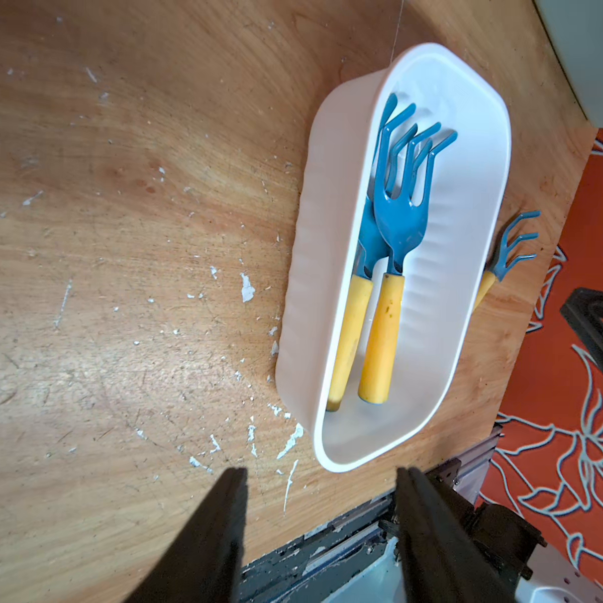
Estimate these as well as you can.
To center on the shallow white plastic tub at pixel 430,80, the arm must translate right.
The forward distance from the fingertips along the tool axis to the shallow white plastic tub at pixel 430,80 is 6.7 in.
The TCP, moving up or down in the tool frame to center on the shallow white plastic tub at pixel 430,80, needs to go 4.0 in up.
